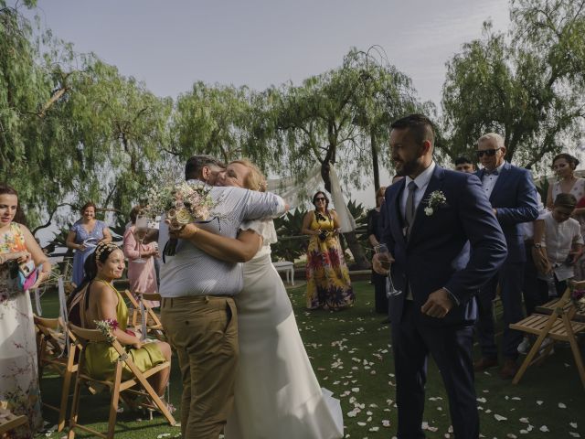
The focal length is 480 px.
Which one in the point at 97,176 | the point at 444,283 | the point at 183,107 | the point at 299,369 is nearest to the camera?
the point at 444,283

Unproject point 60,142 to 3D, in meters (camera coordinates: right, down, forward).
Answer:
(-6.44, -2.15, 13.36)

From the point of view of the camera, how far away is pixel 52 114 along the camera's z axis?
13.6 m

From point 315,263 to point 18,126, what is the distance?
863 centimetres

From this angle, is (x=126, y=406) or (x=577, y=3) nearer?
(x=126, y=406)

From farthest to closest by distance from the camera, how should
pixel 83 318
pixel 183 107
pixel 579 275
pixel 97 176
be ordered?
pixel 183 107 > pixel 97 176 > pixel 579 275 > pixel 83 318

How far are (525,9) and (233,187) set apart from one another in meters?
18.3

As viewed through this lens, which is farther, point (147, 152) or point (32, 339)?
point (147, 152)

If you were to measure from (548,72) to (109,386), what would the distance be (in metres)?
17.6

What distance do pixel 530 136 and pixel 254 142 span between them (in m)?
9.76

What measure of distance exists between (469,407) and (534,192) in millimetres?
2680

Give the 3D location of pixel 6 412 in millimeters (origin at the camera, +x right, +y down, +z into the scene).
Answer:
(-1755, 1182, 2953)

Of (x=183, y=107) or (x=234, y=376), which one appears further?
(x=183, y=107)

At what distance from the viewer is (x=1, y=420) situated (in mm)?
2834

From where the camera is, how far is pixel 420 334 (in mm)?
2904

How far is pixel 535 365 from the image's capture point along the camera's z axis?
5.03 metres

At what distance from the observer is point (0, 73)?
11352mm

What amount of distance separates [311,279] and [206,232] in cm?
677

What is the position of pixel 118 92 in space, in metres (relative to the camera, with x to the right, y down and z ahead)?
(-6.29, -4.58, 17.38)

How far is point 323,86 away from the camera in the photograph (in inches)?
650

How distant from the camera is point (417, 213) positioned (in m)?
2.77

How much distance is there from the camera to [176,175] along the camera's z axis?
2.83 m

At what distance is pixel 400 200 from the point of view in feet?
9.93
